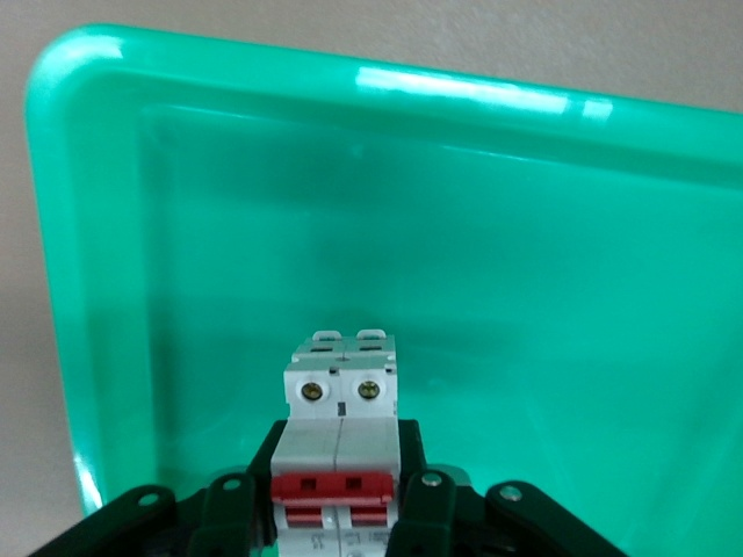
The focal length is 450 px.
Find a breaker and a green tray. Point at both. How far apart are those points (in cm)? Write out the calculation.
Breaker: pixel (337, 455), depth ≈ 12.5 cm
Green tray: pixel (244, 197), depth ≈ 18.8 cm
Offset across the image ≈ 9.4 cm
Depth offset = 18.8 − 12.5 = 6.3 cm
Distance = √(offset across the image² + depth offset²) = √(9.4² + 6.3²) = 11.3 cm
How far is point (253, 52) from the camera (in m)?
0.145
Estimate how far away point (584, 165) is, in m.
0.172
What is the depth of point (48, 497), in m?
0.264
